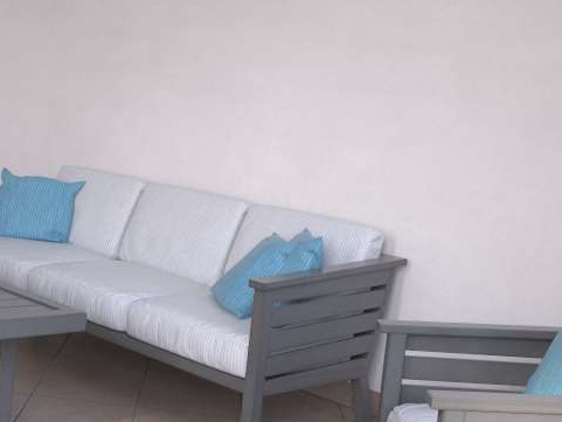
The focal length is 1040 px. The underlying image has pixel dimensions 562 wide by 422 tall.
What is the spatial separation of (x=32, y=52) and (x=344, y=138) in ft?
7.55

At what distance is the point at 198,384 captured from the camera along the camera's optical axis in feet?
14.2

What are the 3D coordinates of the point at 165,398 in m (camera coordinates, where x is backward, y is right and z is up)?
(-4.08, -0.45, -0.73)

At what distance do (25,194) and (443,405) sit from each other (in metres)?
3.14

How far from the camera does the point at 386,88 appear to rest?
4.15 meters

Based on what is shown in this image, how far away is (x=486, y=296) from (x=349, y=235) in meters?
0.55

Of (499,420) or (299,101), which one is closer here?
(499,420)

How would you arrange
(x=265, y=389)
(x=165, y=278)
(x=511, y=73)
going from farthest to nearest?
(x=165, y=278), (x=511, y=73), (x=265, y=389)

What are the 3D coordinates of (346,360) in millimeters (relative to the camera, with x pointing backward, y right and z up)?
(-3901, 238, -550)

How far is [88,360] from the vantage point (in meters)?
4.48

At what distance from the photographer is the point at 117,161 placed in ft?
17.2

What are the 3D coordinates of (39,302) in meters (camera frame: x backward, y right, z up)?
(-3.32, -0.78, -0.29)

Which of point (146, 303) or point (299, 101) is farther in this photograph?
point (299, 101)

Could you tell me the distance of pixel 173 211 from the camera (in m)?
4.62

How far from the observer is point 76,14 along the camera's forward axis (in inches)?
216

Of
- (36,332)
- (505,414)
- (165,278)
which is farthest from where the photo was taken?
(165,278)

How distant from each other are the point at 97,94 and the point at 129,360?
60.1 inches

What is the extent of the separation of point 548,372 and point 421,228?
1.36 metres

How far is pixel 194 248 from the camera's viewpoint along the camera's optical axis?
4.45m

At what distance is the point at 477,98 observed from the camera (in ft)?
12.7

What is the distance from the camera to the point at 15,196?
494 cm

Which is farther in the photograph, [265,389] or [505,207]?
[505,207]

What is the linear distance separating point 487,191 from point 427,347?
98 cm
